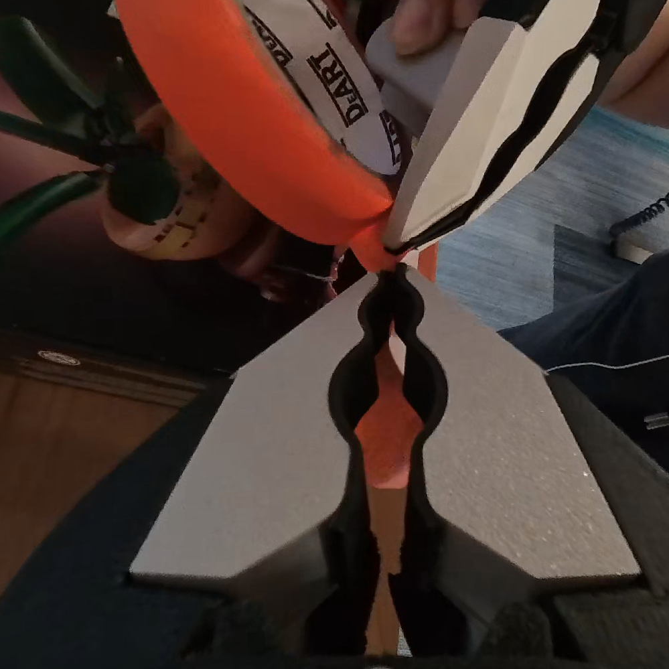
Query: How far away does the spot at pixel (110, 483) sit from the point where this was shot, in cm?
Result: 8.2
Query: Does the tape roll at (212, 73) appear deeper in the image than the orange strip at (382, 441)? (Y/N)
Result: N
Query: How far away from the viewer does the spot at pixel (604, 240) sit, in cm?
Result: 193.2
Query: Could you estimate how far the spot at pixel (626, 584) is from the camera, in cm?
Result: 6.0
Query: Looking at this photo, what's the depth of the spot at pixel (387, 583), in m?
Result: 0.213
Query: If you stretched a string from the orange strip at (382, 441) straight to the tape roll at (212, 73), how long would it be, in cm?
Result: 10.2
